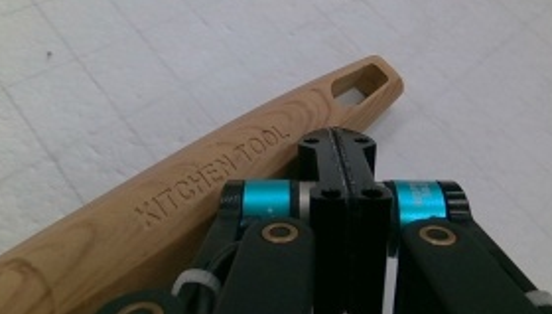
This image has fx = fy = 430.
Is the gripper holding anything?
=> Its jaws look closed together, with nothing clearly held between them.
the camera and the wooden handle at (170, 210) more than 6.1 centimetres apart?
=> Yes.
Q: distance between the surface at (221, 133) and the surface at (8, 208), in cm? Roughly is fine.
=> Somewhere around 5 centimetres.
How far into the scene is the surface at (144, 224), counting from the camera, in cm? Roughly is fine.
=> 8 centimetres from the camera.
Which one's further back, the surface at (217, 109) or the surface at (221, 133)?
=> It's the surface at (217, 109).
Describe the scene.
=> A brown, wood-grained handle engraved with "KITCHEN TOOL" lies diagonally across a pale surface with faint lines. It has a hanging hole near its upper end. A robot gripper reaches in from the bottom of the view.
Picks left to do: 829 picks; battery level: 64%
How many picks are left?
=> 829 picks
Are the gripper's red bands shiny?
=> The shiny bands on the gripper are bright blue, not red.
